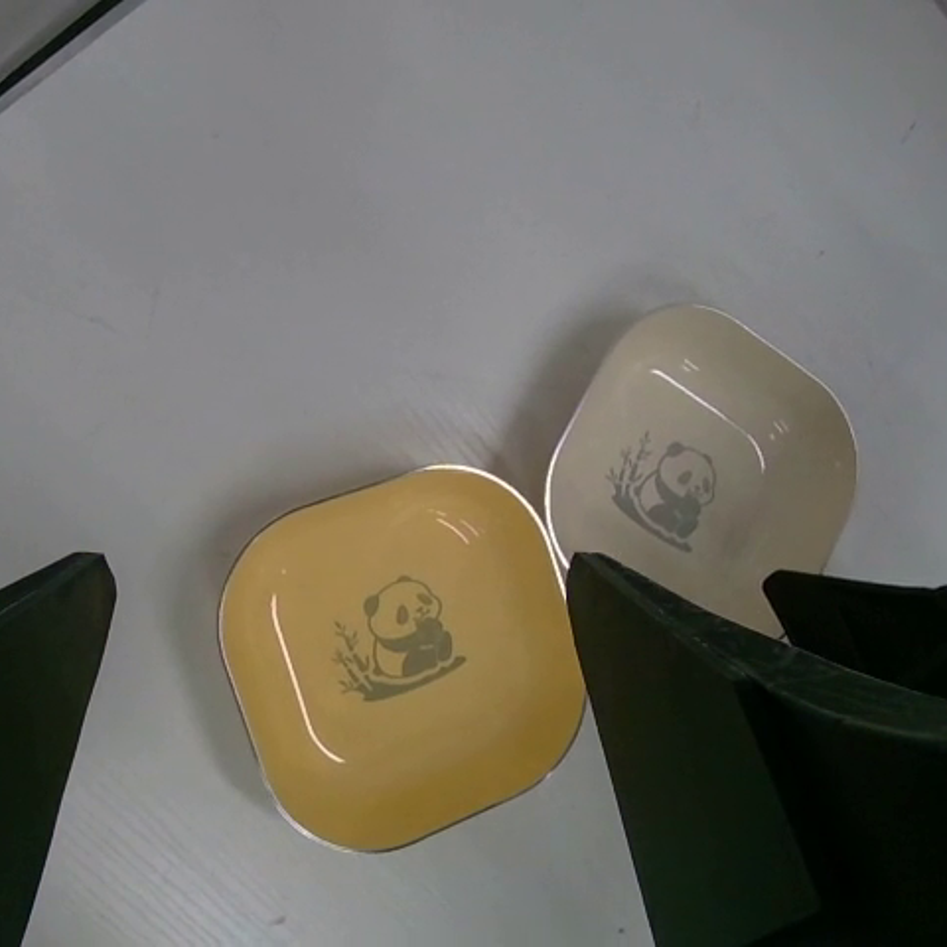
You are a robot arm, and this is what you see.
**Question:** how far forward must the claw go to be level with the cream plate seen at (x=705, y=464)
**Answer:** 0.161m or so.

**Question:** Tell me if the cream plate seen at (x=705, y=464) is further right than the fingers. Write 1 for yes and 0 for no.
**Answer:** 1

